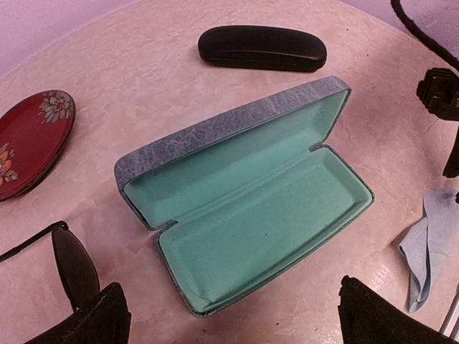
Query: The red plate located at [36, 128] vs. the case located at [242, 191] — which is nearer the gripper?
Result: the case
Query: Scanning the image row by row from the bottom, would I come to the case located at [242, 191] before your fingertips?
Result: no
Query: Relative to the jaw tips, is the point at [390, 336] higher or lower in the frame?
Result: lower
